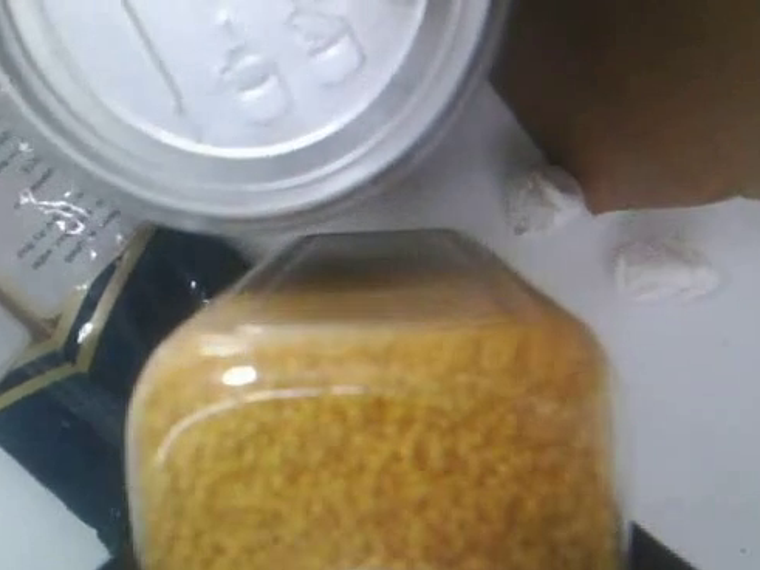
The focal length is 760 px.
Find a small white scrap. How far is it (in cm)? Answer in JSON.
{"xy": [655, 271], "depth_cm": 23.3}
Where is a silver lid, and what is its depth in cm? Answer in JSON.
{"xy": [222, 112], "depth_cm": 10.2}
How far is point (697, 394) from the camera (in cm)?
24.5
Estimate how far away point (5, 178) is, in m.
0.196
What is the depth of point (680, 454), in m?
0.249
